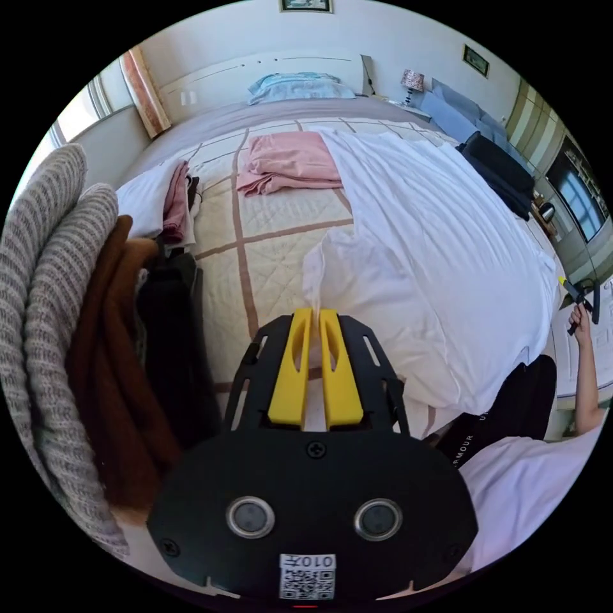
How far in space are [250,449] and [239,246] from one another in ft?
0.773

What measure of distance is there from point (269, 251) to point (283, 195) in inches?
4.77

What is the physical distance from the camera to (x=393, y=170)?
28.2 cm

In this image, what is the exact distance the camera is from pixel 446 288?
19.3 centimetres

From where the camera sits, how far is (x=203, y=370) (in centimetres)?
16.1

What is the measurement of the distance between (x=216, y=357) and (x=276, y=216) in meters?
0.205

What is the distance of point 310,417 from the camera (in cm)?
16.1

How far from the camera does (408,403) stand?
0.164 m

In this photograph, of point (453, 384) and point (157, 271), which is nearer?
point (157, 271)

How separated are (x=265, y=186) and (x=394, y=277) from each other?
23.9cm

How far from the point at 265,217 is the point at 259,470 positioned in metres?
0.278

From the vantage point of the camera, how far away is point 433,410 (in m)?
0.163

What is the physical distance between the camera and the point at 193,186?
24.5 centimetres

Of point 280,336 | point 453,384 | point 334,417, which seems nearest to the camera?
point 334,417

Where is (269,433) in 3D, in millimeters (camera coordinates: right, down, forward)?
(-13, 40, 51)

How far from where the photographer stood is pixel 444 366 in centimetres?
16.8

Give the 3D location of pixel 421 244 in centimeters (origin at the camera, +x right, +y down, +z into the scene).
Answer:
(16.2, -9.8, 21.5)

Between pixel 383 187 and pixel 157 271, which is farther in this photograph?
pixel 383 187

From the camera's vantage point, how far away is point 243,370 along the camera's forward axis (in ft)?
0.255

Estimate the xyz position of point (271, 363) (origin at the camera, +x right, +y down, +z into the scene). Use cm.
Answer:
(-1.8, 2.4, 8.2)

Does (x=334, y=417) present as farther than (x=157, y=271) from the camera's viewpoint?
No

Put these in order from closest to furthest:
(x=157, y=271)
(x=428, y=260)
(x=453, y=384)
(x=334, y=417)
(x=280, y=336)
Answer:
(x=334, y=417) → (x=280, y=336) → (x=157, y=271) → (x=453, y=384) → (x=428, y=260)

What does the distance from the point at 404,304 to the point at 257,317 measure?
16.8cm
